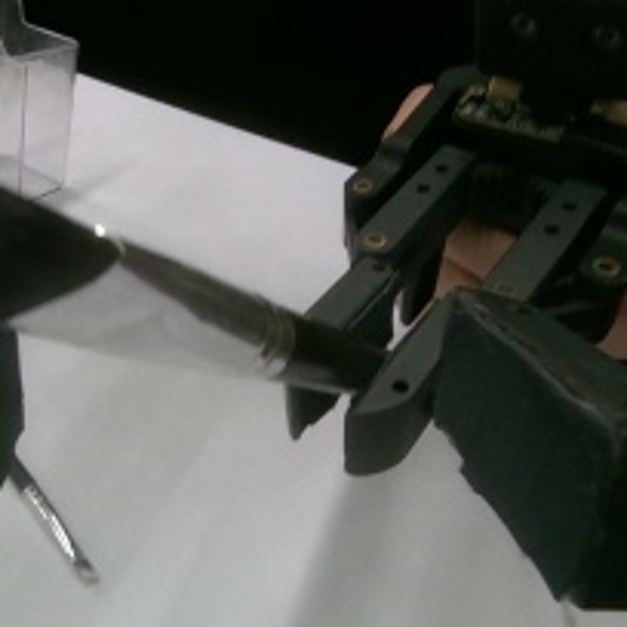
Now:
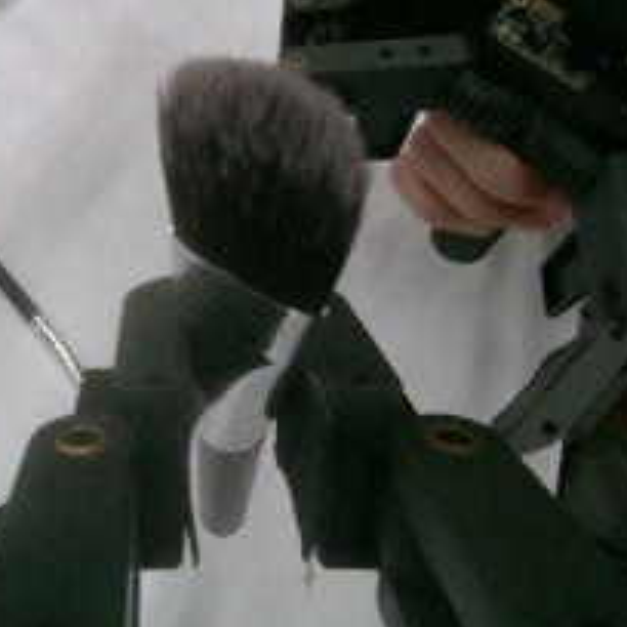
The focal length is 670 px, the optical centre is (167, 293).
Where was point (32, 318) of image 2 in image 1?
[25, 489]
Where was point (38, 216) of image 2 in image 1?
[45, 393]
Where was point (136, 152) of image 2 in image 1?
hidden
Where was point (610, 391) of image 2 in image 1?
moved
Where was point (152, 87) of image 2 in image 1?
hidden
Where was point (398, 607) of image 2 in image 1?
on the gripper
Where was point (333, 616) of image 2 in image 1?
out of view
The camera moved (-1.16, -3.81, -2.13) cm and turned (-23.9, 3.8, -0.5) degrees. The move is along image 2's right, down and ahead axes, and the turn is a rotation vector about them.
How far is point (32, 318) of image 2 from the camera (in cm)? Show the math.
Match in image 1: (25, 489)
Lens distortion: small
With the camera's turn undone = (25, 489) rotated by (23.9, -3.8, 0.5) degrees = (-18, 203)
Disparity in y = 203 − 318 = -115 px
Pixels from centre = 203 − 293 = -90 px
Depth = (focal length × move down − pixels from centre × move ahead) ÷ disparity = (670 × (-3.81) − (-90) × (-2.13)) ÷ (-115) = (-2552.7 − 191.7) ÷ (-115) = -2744.4 ÷ (-115) = 23.9 cm
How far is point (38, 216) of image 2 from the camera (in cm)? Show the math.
Match in image 1: (45, 393)
Lens distortion: small
With the camera's turn undone = (45, 393) rotated by (23.9, -3.8, 0.5) degrees = (-6, 106)
Disparity in y = 106 − 216 = -110 px
Pixels from centre = 106 − 293 = -187 px
Depth = (focal length × move down − pixels from centre × move ahead) ÷ disparity = (670 × (-3.81) − (-187) × (-2.13)) ÷ (-110) = (-2552.7 − 398.31) ÷ (-110) = -2951.01 ÷ (-110) = 26.8 cm
